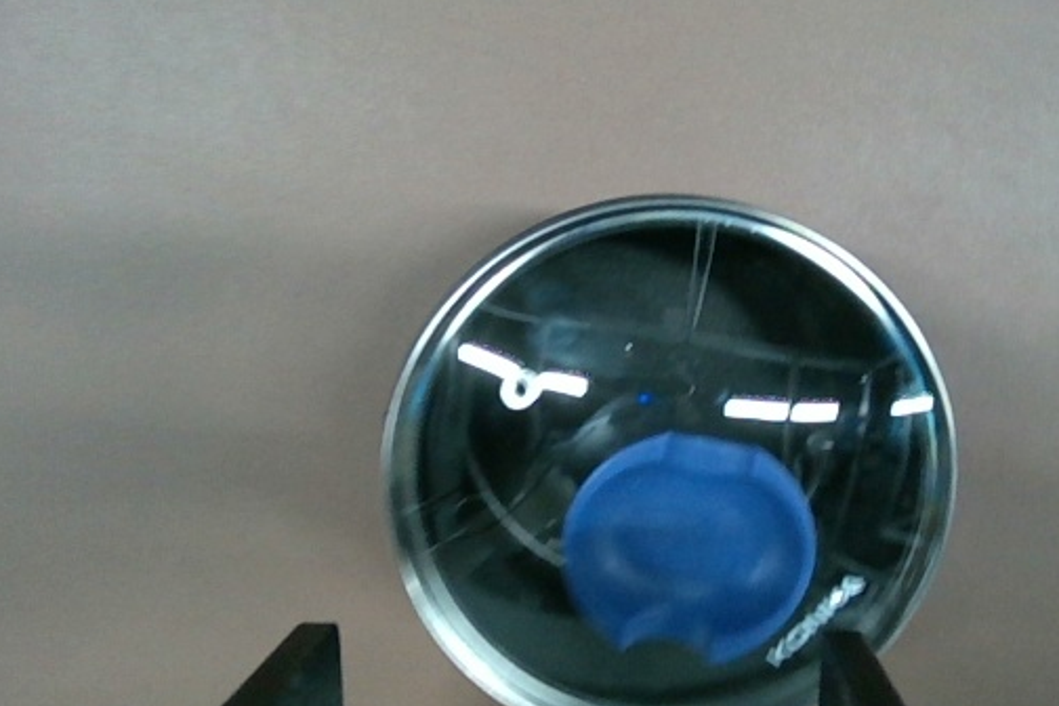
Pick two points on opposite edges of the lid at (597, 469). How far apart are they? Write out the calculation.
True size ~ 17.8 cm
Endpoints: (385, 469), (952, 469)
Apparent size = 952 - 385 = 567 px
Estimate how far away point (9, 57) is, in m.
0.297
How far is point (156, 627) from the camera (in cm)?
33.8
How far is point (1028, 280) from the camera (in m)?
0.321
